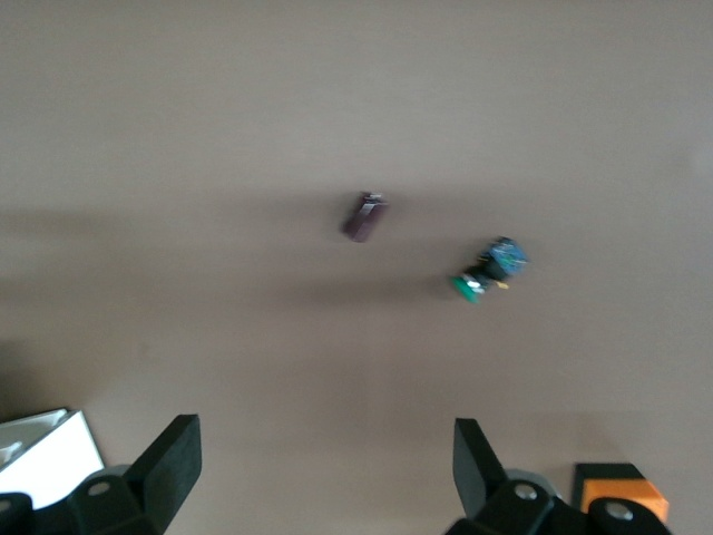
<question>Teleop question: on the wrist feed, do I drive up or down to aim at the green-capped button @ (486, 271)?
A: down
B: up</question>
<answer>B</answer>
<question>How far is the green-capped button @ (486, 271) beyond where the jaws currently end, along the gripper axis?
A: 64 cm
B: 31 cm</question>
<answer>B</answer>
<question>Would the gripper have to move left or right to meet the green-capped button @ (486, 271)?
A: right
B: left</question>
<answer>A</answer>
